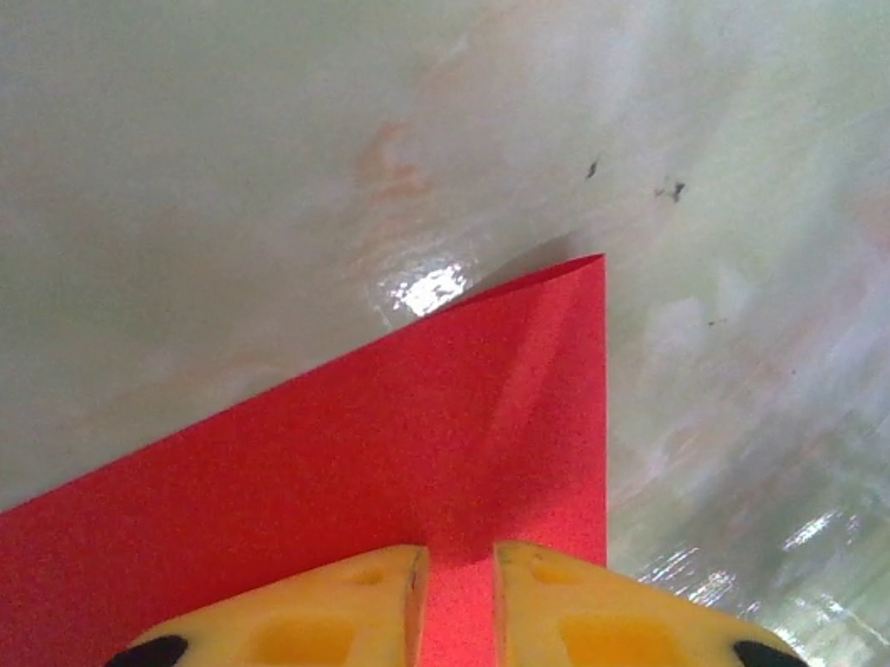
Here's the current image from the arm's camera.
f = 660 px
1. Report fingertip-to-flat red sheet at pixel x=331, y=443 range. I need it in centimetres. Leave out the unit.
3.0
